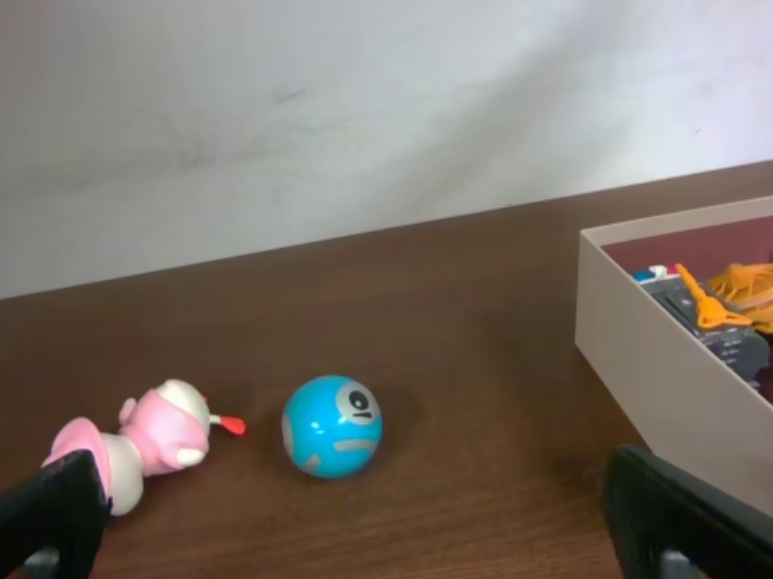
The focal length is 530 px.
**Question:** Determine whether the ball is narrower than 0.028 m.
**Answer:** No

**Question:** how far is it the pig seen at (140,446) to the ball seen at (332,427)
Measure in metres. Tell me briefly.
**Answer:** Close to 0.126 m.

